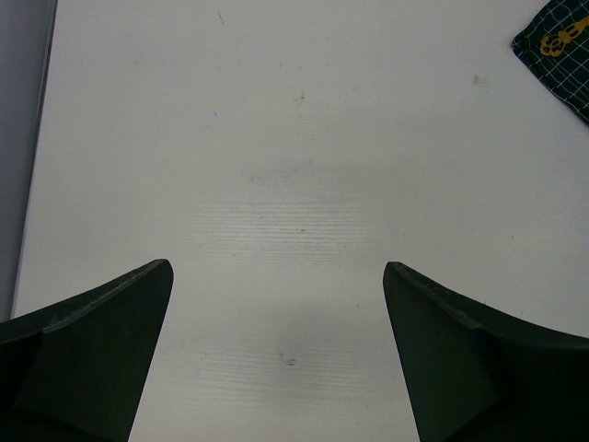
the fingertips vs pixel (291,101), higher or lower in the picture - Lower.
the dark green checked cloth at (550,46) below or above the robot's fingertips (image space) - Above.
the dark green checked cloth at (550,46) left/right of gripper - Right.
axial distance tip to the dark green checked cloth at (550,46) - 31.3 cm.
